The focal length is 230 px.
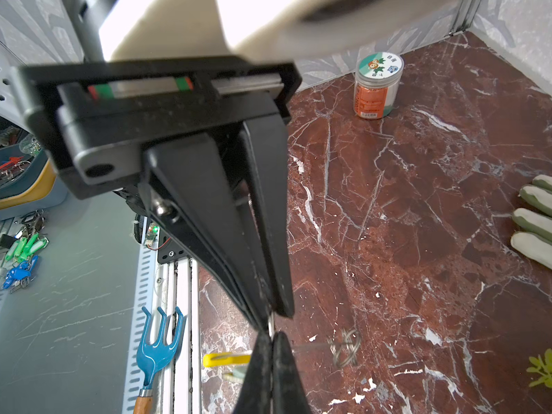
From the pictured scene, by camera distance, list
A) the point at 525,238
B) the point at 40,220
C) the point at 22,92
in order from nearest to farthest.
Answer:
the point at 22,92 → the point at 525,238 → the point at 40,220

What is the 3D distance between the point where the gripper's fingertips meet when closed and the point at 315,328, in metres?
0.289

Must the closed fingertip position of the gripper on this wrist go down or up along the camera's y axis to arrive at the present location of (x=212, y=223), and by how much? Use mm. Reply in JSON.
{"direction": "up", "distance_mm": 46}

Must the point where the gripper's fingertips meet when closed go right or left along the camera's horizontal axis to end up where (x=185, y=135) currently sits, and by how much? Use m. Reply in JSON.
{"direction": "left", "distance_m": 0.026}

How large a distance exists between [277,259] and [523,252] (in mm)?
418

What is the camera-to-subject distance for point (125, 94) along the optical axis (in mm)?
69

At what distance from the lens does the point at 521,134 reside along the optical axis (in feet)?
1.389

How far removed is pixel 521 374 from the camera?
28.5 centimetres

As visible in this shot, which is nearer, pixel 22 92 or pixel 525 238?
pixel 22 92

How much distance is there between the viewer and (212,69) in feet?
0.282

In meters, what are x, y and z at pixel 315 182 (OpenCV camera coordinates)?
(0.077, -0.045, 0.468)

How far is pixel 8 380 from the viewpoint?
16.11 inches

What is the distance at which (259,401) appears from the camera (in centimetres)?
6.0

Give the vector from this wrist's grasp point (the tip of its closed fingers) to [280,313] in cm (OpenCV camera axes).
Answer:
(0.6, -0.7, 1.0)

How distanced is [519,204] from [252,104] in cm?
47.6

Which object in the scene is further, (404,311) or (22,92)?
(404,311)

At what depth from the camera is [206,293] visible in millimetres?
411

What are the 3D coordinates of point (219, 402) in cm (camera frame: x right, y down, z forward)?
(-8.2, 26.3, 33.1)

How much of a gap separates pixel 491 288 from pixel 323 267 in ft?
0.743

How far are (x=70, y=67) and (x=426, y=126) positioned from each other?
21.74 inches

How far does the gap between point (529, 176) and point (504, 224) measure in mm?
96

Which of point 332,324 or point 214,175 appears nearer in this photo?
point 214,175

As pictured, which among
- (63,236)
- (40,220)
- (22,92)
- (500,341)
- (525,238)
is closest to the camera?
(22,92)

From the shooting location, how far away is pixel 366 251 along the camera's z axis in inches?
15.20

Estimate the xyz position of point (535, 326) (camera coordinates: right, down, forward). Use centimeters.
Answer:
(32.6, 14.0, 30.2)

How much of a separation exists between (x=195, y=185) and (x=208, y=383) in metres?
0.377

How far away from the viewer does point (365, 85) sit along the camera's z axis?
1.493 ft
